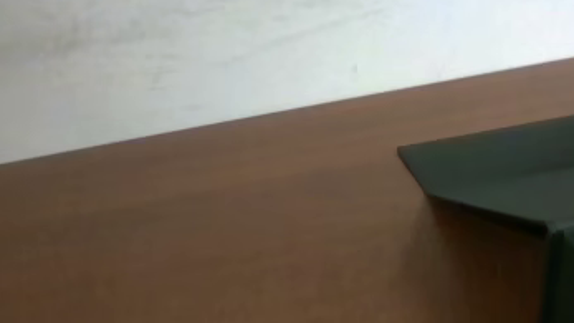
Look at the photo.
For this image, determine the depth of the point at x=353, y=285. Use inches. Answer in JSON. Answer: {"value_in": 14.2}
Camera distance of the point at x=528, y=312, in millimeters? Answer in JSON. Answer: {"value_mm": 323}
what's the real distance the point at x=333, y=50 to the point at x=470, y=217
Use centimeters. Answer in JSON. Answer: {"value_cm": 27.7}
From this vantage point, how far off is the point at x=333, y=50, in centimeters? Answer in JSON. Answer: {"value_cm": 61.3}
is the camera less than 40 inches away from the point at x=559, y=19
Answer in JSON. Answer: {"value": true}
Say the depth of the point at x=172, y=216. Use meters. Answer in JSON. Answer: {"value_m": 0.464}
